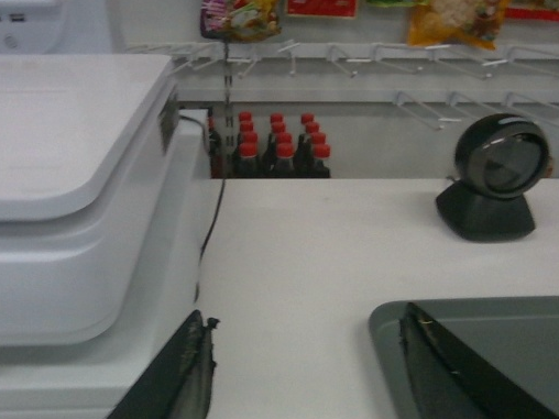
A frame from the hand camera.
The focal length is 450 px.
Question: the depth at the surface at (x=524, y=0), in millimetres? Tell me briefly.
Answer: The surface at (x=524, y=0) sits 978 mm from the camera.

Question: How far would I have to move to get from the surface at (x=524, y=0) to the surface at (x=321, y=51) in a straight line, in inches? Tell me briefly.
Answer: The surface at (x=321, y=51) lies at a distance from the surface at (x=524, y=0) of about 17.3 in.

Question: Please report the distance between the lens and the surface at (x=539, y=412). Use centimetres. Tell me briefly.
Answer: The range from the camera to the surface at (x=539, y=412) is 6.9 cm.

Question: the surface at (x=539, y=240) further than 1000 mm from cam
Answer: no

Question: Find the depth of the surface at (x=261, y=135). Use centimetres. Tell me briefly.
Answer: The surface at (x=261, y=135) has a depth from the camera of 106.1 cm.

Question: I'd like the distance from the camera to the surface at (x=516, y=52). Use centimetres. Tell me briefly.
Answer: The surface at (x=516, y=52) is at a depth of 105.1 cm.

